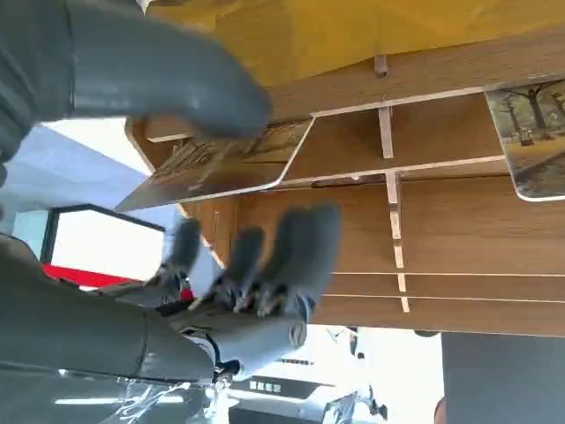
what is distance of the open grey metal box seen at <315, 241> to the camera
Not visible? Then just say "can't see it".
can't see it
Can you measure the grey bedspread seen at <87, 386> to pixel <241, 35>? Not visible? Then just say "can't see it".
can't see it
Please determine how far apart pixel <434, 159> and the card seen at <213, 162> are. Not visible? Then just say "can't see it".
8.2 cm
